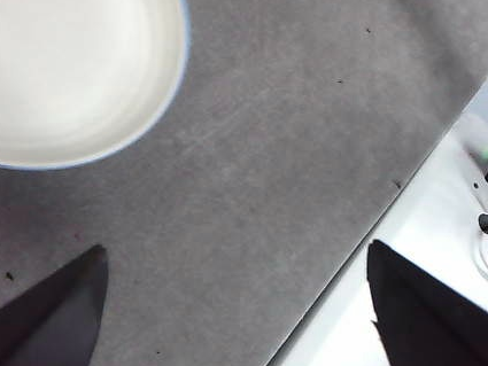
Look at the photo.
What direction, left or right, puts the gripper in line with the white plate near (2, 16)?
left

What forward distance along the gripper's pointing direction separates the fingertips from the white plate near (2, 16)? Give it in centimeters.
19.3

